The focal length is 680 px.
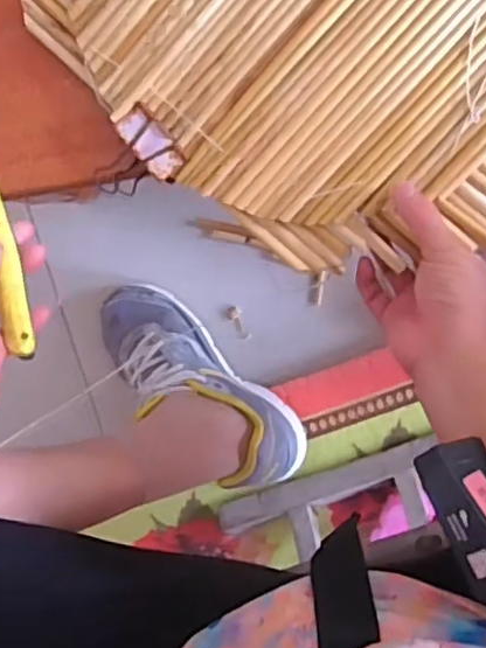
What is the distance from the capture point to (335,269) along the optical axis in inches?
17.83

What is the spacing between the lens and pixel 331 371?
70.2 centimetres

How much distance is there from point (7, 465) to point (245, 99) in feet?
0.97

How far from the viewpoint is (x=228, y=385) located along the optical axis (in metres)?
0.65

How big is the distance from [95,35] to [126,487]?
0.34m

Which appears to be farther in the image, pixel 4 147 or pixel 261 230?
pixel 4 147

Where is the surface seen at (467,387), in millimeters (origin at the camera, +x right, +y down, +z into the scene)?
(123, 34, 365)

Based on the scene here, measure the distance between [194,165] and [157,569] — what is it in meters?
0.29

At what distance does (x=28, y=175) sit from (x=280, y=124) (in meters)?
0.19

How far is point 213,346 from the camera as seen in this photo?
0.71 meters

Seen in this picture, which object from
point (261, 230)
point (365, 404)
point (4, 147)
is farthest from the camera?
point (365, 404)

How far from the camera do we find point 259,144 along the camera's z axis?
0.44 metres

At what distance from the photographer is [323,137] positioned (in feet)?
1.43

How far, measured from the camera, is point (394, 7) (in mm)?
417

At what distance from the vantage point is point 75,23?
46.4 centimetres

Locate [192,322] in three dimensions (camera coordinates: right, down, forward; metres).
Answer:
(-0.050, -0.001, 0.713)

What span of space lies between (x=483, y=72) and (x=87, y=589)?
1.420ft

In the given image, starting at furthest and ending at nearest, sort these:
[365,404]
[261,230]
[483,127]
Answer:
[365,404] → [261,230] → [483,127]

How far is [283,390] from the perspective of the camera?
0.71m

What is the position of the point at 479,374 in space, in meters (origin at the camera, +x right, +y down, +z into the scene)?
(0.130, 0.027, 0.364)

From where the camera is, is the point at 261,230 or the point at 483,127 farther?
the point at 261,230

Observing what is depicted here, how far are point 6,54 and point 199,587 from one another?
411mm
